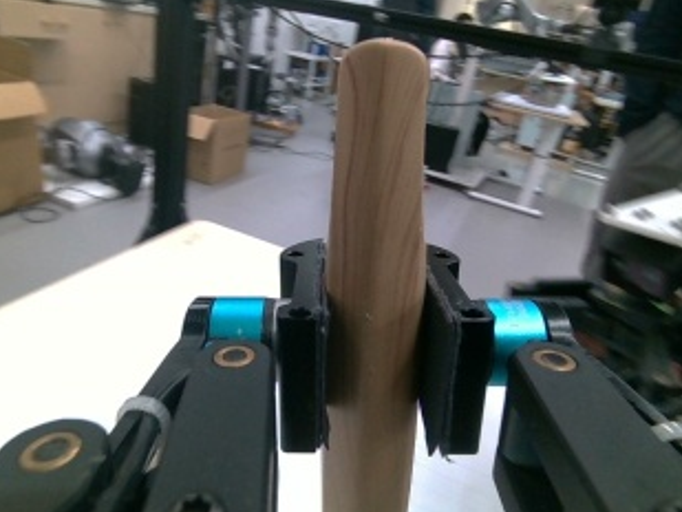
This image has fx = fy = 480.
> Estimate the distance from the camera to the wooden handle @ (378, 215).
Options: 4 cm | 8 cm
8 cm
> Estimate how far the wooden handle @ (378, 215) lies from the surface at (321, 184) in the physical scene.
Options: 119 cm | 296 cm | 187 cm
296 cm
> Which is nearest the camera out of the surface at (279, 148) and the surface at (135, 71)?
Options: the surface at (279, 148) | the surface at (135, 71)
the surface at (135, 71)
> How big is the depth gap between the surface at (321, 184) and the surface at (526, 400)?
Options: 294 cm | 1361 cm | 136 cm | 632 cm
294 cm
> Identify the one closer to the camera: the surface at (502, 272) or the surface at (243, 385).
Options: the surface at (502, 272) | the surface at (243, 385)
the surface at (243, 385)
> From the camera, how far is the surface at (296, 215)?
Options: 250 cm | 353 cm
250 cm
